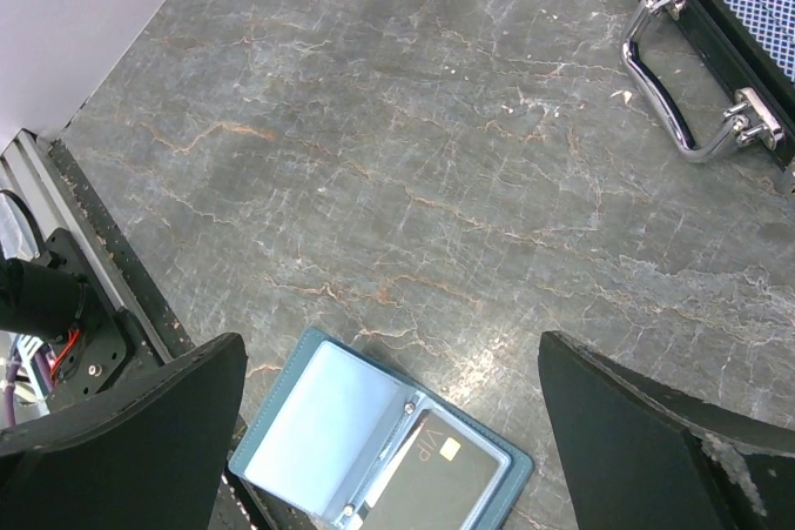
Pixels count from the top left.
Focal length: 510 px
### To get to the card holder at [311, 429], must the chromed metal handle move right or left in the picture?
left

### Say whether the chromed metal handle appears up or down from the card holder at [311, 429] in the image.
up

